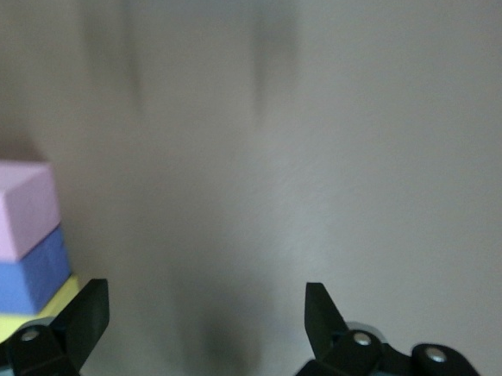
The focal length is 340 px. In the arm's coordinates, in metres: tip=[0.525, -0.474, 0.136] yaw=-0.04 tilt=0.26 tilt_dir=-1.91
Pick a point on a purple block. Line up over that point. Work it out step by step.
Purple block: pixel (4, 207)
Going straight down, the gripper lands at: (229, 189)
Error right in the image ≈ -0.168 m
Error up in the image ≈ 0.007 m (measured parallel to the ground, though from here the point appears below the landing spot)
Image right, in the arm's axes = (cos(yaw), sin(yaw)) = (cos(-0.04), sin(-0.04)) = (0.999, -0.040)
Image up, in the arm's axes = (-sin(yaw), cos(yaw)) = (0.040, 0.999)
Move = error right · image right + error up · image up = -0.168 · (0.999, -0.040) + 0.007 · (0.040, 0.999) = (-0.168, 0.014) m
Goal = tip + move = (0.525, -0.474) + (-0.168, 0.014) = (0.357, -0.460) m
Length of the move = √((-0.168)² + 0.014²) = 0.169 m
Lined up before moving (within 0.02 m)? 0.169 ≥ 0.02, so no
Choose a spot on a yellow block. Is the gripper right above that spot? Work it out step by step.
Yellow block: pixel (0, 326)
Going straight down, the gripper lands at: (229, 189)
Error right in the image ≈ -0.215 m
Error up in the image ≈ -0.123 m
Image right, in the arm's axes = (cos(yaw), sin(yaw)) = (cos(-0.04), sin(-0.04)) = (0.999, -0.040)
Image up, in the arm's axes = (-sin(yaw), cos(yaw)) = (0.040, 0.999)
Move = error right · image right + error up · image up = -0.215 · (0.999, -0.040) + (-0.123) · (0.040, 0.999) = (-0.220, -0.114) m
Goal = tip + move = (0.525, -0.474) + (-0.220, -0.114) = (0.305, -0.588) m
Length of the move = √((-0.220)² + (-0.114)²) = 0.248 m
Lined up (within 0.02 m)? 0.248 ≥ 0.02, so no
